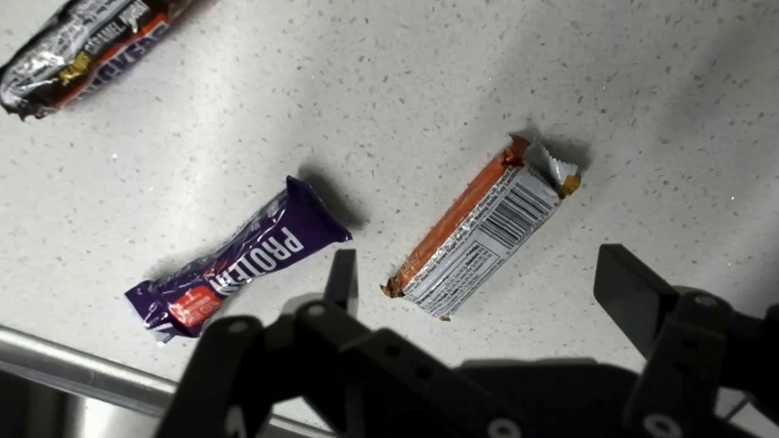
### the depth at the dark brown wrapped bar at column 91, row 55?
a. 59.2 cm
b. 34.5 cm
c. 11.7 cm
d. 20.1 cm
d

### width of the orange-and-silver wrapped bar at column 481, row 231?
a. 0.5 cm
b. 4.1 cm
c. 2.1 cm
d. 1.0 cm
b

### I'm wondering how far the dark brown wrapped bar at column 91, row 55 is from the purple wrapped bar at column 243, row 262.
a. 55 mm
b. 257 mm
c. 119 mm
c

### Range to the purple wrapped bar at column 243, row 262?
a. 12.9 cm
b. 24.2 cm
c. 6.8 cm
b

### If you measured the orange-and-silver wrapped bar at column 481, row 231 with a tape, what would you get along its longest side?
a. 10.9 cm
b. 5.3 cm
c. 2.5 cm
a

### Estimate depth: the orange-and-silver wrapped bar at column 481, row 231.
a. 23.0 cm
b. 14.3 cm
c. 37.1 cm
a

